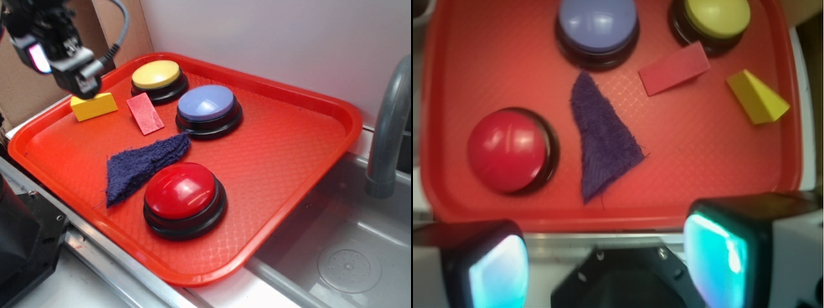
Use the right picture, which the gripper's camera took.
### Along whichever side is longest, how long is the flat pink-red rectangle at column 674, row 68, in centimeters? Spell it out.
Seven centimetres

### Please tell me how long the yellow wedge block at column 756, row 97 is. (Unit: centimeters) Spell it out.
Six centimetres

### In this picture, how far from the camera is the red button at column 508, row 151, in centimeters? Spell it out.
Eighteen centimetres

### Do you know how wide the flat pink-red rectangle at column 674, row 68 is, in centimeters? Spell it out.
Three centimetres

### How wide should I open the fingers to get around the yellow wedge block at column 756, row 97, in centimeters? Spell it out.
Three centimetres

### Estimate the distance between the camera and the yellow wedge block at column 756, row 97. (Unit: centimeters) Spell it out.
Twenty-one centimetres

